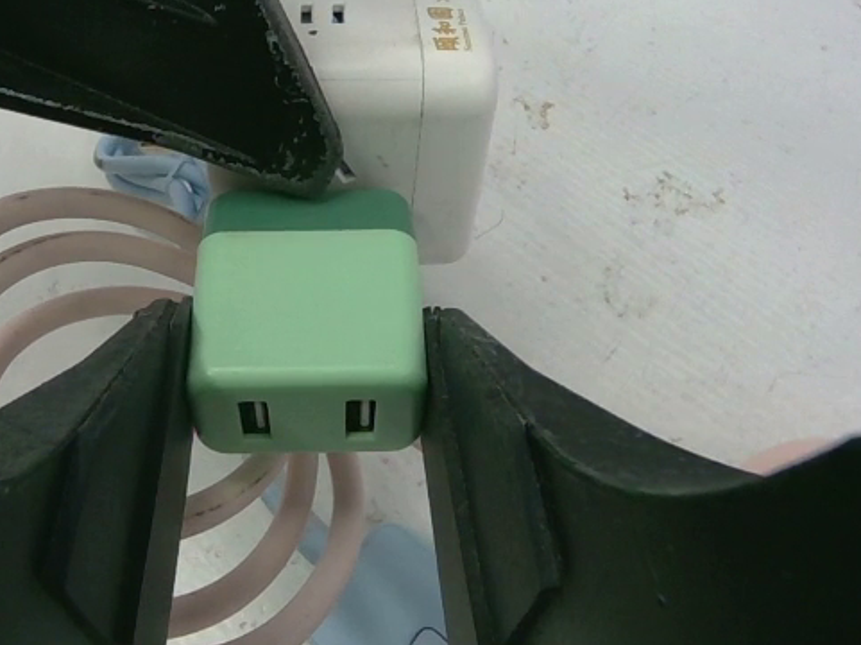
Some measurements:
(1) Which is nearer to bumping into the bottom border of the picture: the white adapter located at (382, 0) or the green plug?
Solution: the green plug
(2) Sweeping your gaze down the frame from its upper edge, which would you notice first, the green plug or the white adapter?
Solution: the white adapter
